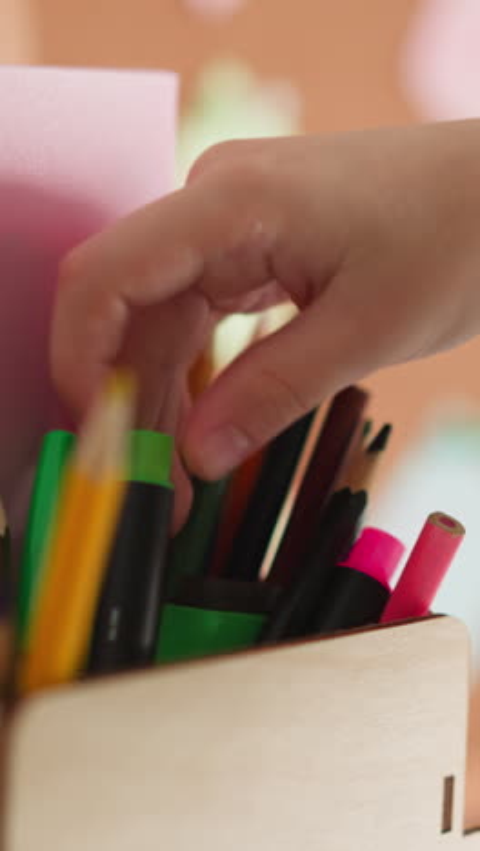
1 inch of clearance, enough for the pink marker near (360, 584)? (yes/no) Answer: Yes.
Which is the far one, the pink marker near (360, 584) or the yellow pencil near (80, 542)? Answer: The pink marker.
distance from camera to the green marker near (137, 560)? I need it in inches. A rough figure will do. Spell it out. Answer: Eleven inches.
Would the green marker near (137, 560) make it through a 1 inch-wide passage? (yes/no) Answer: Yes.
